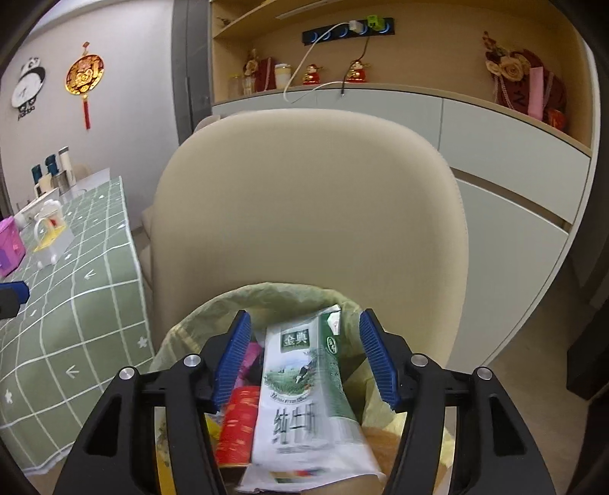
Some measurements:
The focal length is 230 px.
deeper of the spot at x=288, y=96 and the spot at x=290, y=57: the spot at x=290, y=57
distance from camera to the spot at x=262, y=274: 0.258 m
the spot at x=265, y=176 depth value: 0.229 m
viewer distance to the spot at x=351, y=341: 0.207 m
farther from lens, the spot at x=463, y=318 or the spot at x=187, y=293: the spot at x=463, y=318
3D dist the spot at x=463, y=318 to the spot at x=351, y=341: 0.634 m
